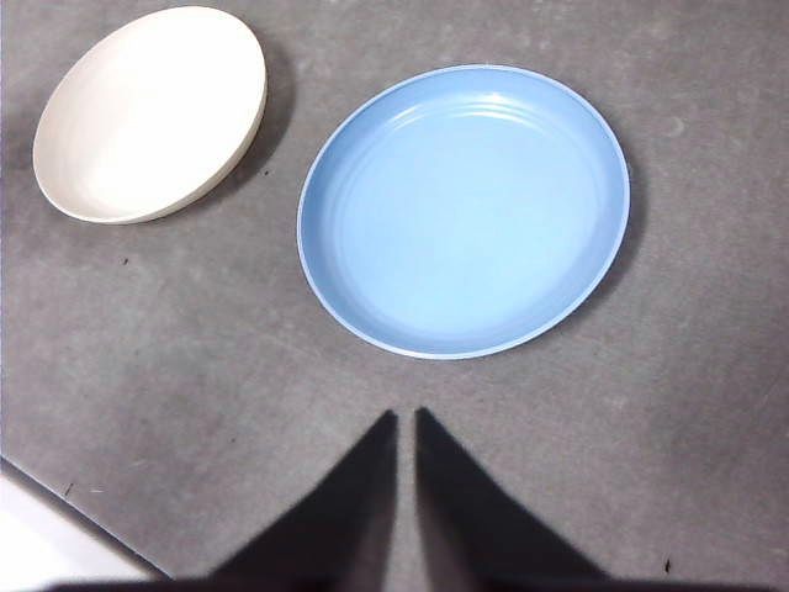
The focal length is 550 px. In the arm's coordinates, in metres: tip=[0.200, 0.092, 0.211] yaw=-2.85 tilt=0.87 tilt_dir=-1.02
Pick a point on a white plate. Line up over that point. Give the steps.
White plate: at (152, 117)
Going straight down, the gripper lands at: (509, 508)
Error right in the image ≈ -0.258 m
Error up in the image ≈ 0.296 m
Image right, in the arm's axes = (cos(yaw), sin(yaw)) = (cos(-2.85), sin(-2.85)) = (-0.958, -0.287)
Image up, in the arm's axes = (-sin(yaw), cos(yaw)) = (0.287, -0.958)
Move = error right * image right + error up * image up = -0.258 * (-0.958, -0.287) + 0.296 * (0.287, -0.958) = (0.332, -0.210) m
Goal = tip + move = (0.200, 0.092) + (0.332, -0.210) = (0.532, -0.118) m
Length of the move = sqrt(0.332^2 + (-0.210)^2) = 0.393 m
Lined up before the move (within 0.02 m)? 0.393 >= 0.02, so no
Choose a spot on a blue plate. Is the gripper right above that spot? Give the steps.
Blue plate: at (464, 206)
Going straight down, the gripper lands at: (509, 508)
Error right in the image ≈ -0.013 m
Error up in the image ≈ 0.179 m
Image right, in the arm's axes = (cos(yaw), sin(yaw)) = (cos(-2.85), sin(-2.85)) = (-0.958, -0.287)
Image up, in the arm's axes = (-sin(yaw), cos(yaw)) = (0.287, -0.958)
Move = error right * image right + error up * image up = -0.013 * (-0.958, -0.287) + 0.179 * (0.287, -0.958) = (0.064, -0.168) m
Goal = tip + move = (0.200, 0.092) + (0.064, -0.168) = (0.264, -0.076) m
Length of the move = sqrt(0.064^2 + (-0.168)^2) = 0.180 m
Lined up (within 0.02 m)? 0.180 >= 0.02, so no
